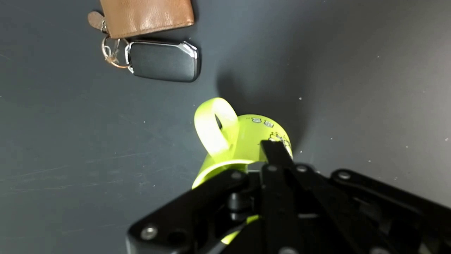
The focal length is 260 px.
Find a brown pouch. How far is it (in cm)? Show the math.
Location: (135, 17)
Opposite edges: (104, 19), (193, 19)
Apparent span = 193 - 104 = 89 px
Real span ≈ 7.8 cm
Distance = focal length * real span / apparent span = 260 * 7.8 / 89 = 22.8 cm
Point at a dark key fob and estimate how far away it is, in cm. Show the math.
Location: (163, 61)
Opposite edges: (126, 60), (200, 62)
Apparent span = sqrt((200 - 126)^2 + (62 - 60)^2) = 74 px
Real span ≈ 7.4 cm
Distance = focal length * real span / apparent span = 260 * 7.4 / 74 = 26.0 cm
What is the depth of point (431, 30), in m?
0.217
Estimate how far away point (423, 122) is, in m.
0.249
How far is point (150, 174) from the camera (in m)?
0.326
